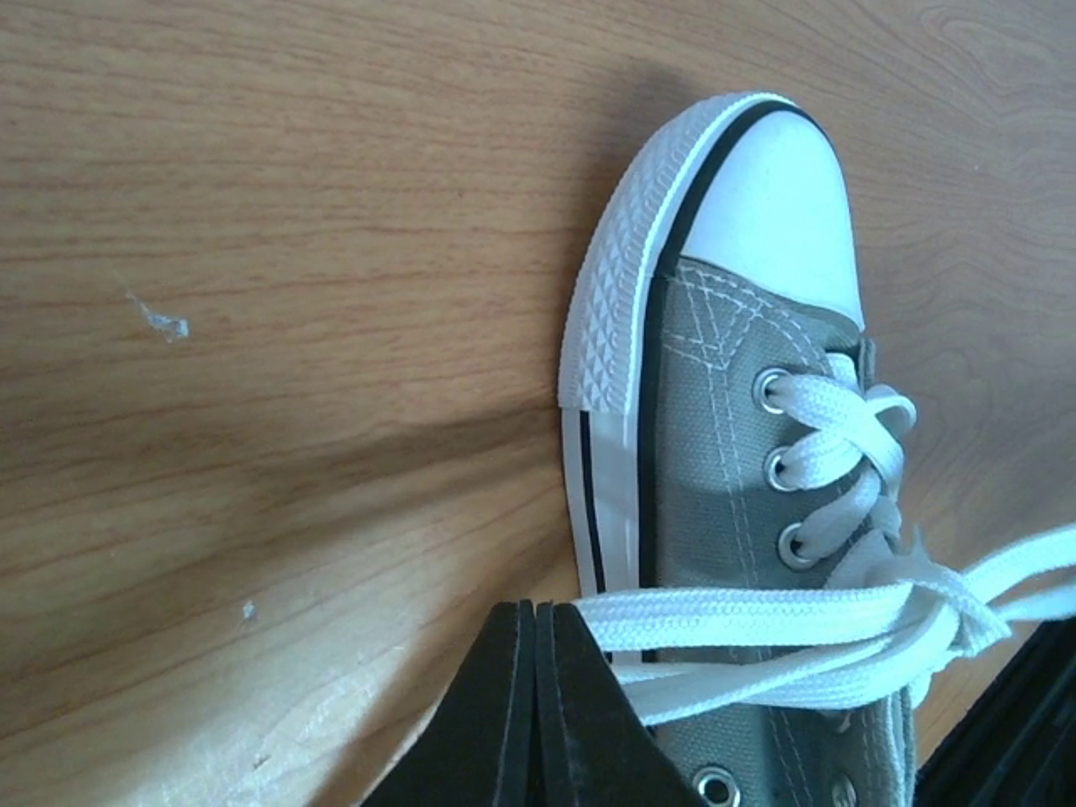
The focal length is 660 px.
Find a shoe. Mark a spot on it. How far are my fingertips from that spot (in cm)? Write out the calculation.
Where the fingertips would meet: pixel (536, 643), depth ~ 9.5 cm
Shoe: pixel (775, 629), depth ~ 10.6 cm
Forward = object depth - fingertip depth = 10.6 - 9.5 = 1.1 cm
Right of the fingertips ~ 3.9 cm
Down from the fingertips ~ 0.2 cm
Distance = sqrt(forward**2 + right**2 + down**2) = sqrt(1.1**2 + 3.9**2 + 0.2**2) = 4.1 cm
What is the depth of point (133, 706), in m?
0.102
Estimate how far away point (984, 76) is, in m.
0.345
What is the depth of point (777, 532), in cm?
13.4
